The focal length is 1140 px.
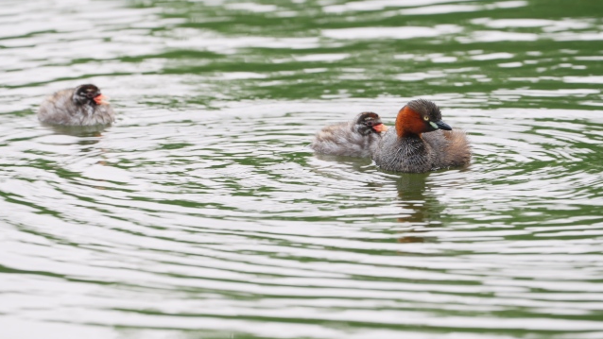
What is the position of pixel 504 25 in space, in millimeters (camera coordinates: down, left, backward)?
(-2067, -2917, -16353)

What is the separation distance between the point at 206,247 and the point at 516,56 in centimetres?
788

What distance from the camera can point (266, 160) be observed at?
10.7 meters

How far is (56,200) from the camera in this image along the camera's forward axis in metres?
9.37

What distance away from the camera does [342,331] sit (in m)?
6.57

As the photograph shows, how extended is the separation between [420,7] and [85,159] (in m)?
8.11

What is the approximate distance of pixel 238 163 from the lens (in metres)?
10.5

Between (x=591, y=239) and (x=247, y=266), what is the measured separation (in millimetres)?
2426

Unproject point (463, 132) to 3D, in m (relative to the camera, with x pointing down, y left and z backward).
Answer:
(-0.35, -1.55, -10.90)

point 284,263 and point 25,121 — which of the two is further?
point 25,121

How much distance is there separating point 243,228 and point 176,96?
5465 millimetres

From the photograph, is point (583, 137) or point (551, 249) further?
point (583, 137)

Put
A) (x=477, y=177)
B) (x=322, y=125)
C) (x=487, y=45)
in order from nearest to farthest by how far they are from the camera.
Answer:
(x=477, y=177) → (x=322, y=125) → (x=487, y=45)

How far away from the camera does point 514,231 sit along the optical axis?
8.16 metres

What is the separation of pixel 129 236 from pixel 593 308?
340 cm

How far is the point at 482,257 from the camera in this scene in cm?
764

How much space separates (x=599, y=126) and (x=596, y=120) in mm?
238

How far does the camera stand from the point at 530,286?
709cm

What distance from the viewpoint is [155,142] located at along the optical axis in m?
11.6

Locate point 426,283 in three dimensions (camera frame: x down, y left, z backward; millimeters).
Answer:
(723, -792, -7188)

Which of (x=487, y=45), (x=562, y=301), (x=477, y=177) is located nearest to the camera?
(x=562, y=301)

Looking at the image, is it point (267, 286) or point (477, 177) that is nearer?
point (267, 286)

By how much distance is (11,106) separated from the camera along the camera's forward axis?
13.5 metres
